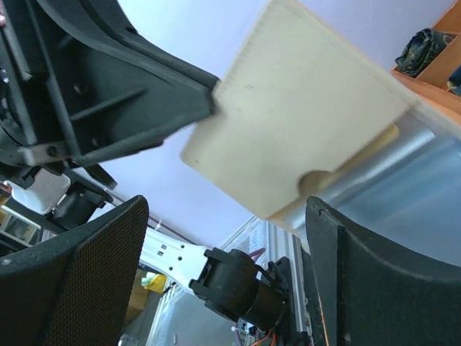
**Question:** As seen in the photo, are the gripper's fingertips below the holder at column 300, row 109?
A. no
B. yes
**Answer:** B

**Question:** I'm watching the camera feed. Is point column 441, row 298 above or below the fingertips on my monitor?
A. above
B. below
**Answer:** B

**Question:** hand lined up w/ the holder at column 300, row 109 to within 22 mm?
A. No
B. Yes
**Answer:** A

